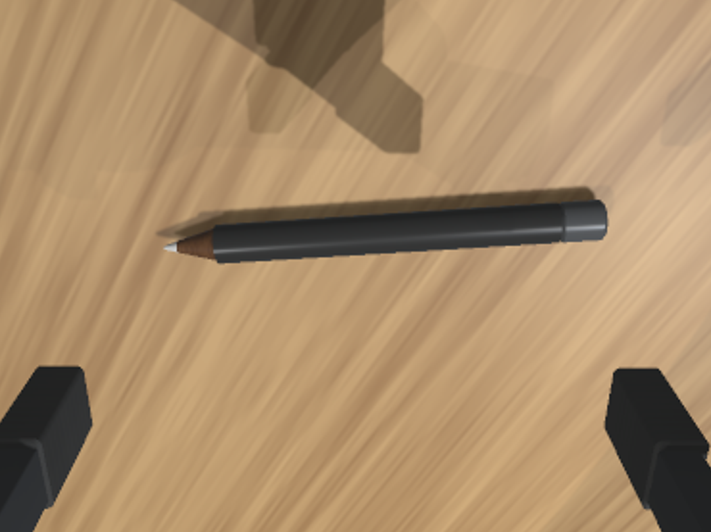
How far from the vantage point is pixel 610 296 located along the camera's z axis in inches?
8.87

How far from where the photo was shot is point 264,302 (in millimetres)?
230

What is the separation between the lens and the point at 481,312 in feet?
0.751

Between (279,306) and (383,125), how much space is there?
0.062m

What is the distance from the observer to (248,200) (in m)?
0.216

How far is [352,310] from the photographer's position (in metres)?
0.230

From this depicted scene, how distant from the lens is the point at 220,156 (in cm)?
21.0

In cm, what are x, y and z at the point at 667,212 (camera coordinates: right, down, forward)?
(8.5, -1.5, 21.3)

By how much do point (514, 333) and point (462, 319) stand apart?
1.6 cm

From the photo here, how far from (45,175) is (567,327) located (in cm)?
15.4

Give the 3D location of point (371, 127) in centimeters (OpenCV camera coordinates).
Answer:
(0.4, -3.6, 20.5)

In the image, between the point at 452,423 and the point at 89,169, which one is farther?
the point at 452,423

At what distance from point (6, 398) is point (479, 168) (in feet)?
0.539

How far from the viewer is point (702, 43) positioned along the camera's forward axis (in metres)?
0.193

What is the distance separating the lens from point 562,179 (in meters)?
0.210
